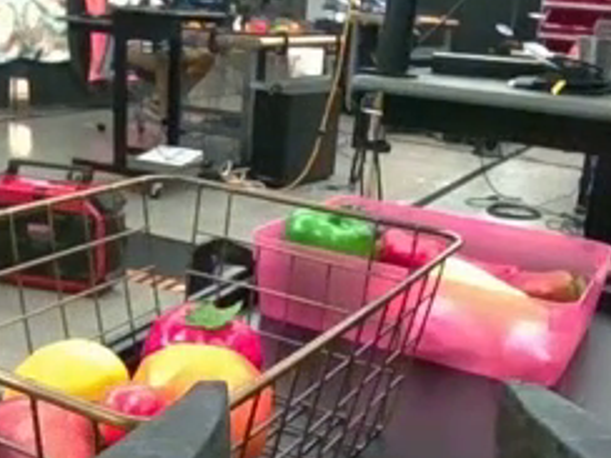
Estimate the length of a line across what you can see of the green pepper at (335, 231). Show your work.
Actual size ≈ 7.1 cm
Edges: (286, 222), (375, 240)
Apparent size = √((375 - 286)² + (240 - 222)²) = 91 px
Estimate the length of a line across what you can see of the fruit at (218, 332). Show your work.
Actual size ≈ 6.3 cm
Edges: (154, 324), (261, 338)
Apparent size = √((261 - 154)² + (338 - 324)²) = 108 px
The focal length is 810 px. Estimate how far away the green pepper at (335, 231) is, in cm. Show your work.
Distance = focal length × actual size / apparent size = 810 × 7.1 / 91 = 63.2 cm
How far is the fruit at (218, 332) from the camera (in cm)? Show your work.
Distance = focal length × actual size / apparent size = 810 × 6.3 / 108 = 47.2 cm
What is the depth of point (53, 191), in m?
2.964
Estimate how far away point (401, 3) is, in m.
1.164
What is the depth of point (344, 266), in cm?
59.7
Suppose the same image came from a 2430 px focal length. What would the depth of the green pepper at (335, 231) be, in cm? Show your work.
Distance = focal length × actual size / apparent size = 2430 × 7.1 / 91 = 189.6 cm
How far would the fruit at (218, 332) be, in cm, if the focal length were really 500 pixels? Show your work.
Distance = focal length × actual size / apparent size = 500 × 6.3 / 108 = 29.2 cm
